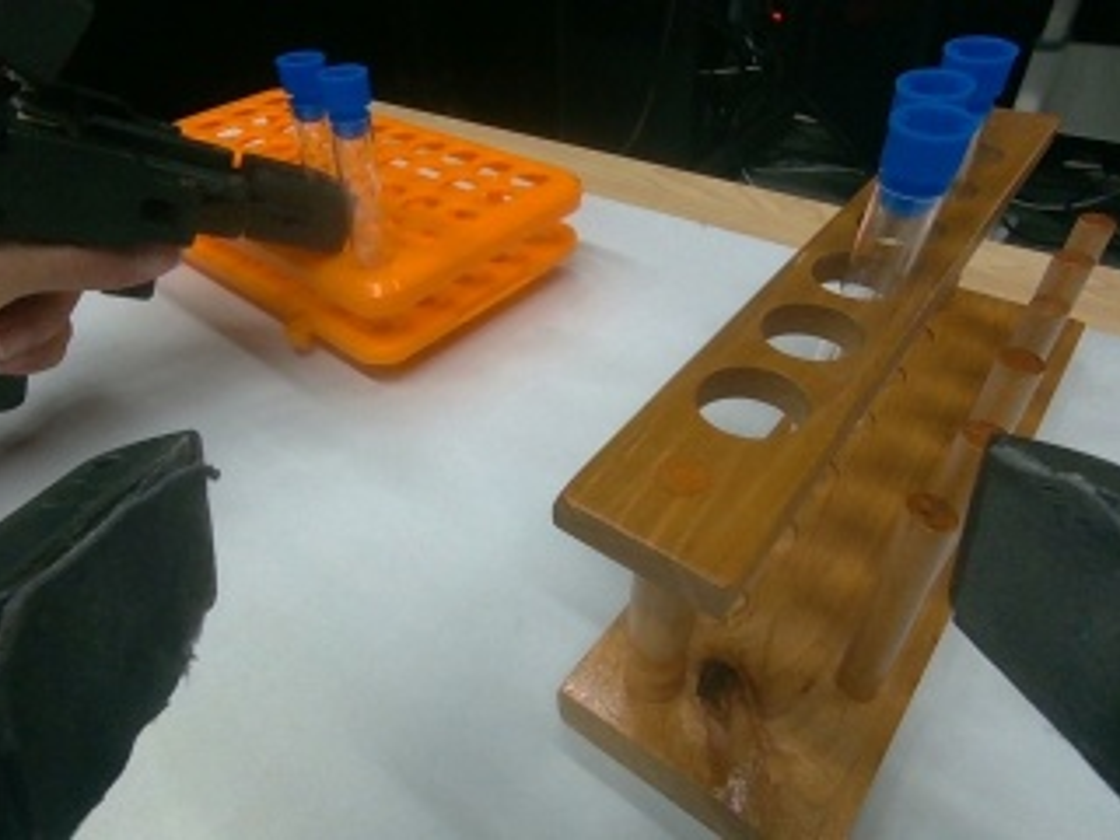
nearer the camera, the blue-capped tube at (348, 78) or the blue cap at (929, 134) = blue cap
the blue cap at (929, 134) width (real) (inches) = 0.6
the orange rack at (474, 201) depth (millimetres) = 324
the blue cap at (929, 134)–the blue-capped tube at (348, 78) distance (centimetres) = 16.6
